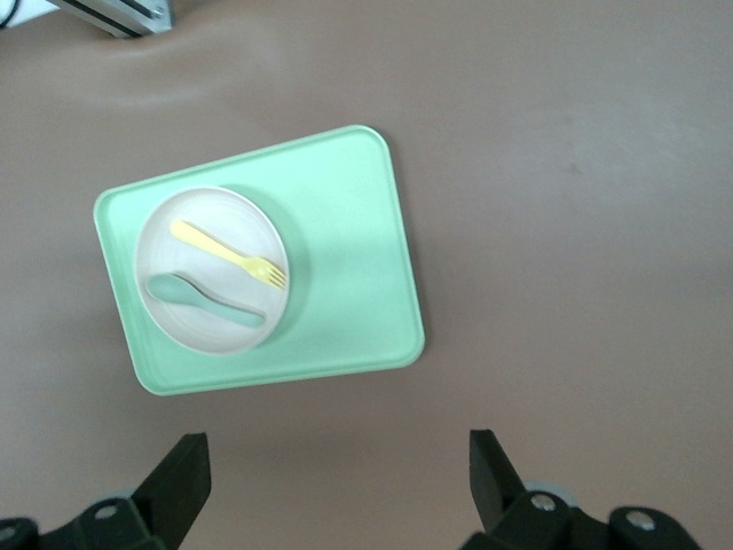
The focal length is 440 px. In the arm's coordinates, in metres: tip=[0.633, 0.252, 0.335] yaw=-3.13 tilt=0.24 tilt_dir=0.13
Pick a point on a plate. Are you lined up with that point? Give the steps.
Plate: pixel (189, 327)
Spot straight below the gripper: (428, 288)
Error right in the picture: about -0.287 m
Error up in the picture: about -0.052 m
Picture right, in the arm's axes = (cos(yaw), sin(yaw)) = (cos(-3.13), sin(-3.13)) = (-1.000, -0.012)
Picture up, in the arm's axes = (-sin(yaw), cos(yaw)) = (0.012, -1.000)
Move = error right * picture right + error up * picture up = -0.287 * (-1.000, -0.012) + (-0.052) * (0.012, -1.000) = (0.286, 0.055) m
New position = tip + move = (0.633, 0.252) + (0.286, 0.055) = (0.919, 0.307) m
Distance to move = sqrt(0.286^2 + 0.055^2) = 0.291 m
Lined up (within 0.02 m)? 0.291 >= 0.02, so no
